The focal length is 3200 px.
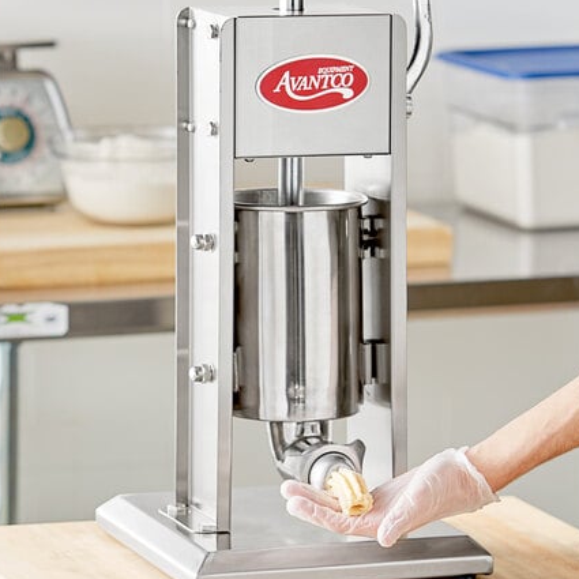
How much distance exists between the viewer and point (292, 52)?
9.22 feet

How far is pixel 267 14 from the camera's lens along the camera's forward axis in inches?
111

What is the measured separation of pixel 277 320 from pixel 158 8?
2.72 m

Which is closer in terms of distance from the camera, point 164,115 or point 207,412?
point 207,412

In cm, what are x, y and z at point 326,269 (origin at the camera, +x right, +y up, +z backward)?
(3, 2, -289)

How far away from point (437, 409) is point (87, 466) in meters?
0.80

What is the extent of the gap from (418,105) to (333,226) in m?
3.03

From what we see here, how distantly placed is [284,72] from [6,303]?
215 cm

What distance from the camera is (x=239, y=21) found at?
2.79 metres

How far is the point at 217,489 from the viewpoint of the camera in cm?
291

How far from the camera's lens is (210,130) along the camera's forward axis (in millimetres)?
2855

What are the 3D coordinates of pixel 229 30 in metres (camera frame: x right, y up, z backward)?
(-0.05, 0.23, -2.78)

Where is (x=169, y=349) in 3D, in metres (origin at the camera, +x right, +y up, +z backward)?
(-0.22, -0.11, -5.93)

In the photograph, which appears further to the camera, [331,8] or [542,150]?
[542,150]

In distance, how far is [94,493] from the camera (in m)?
5.65

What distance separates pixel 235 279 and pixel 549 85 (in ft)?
9.02

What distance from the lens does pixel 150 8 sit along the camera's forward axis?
5531 millimetres

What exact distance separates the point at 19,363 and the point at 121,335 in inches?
10.2

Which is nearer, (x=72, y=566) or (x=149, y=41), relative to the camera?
(x=72, y=566)

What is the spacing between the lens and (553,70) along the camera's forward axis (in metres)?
5.64

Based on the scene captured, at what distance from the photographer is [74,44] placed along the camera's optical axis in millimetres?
5513
